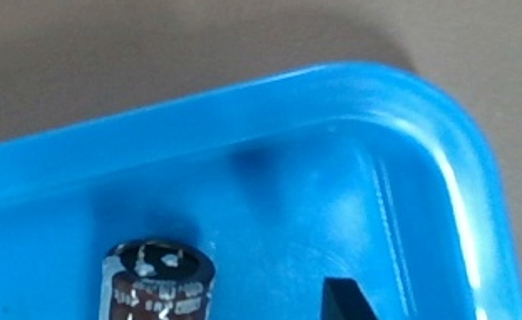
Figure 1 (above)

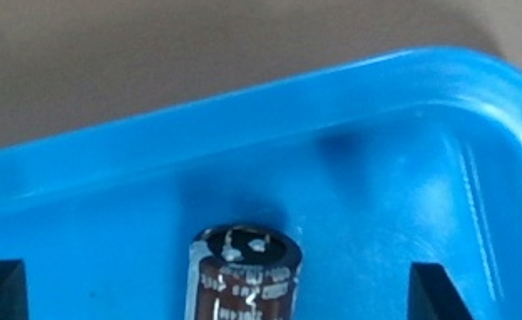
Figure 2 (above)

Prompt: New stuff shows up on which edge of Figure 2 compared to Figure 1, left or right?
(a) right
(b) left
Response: (b)

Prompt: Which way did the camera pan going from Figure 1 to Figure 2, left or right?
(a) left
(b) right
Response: (a)

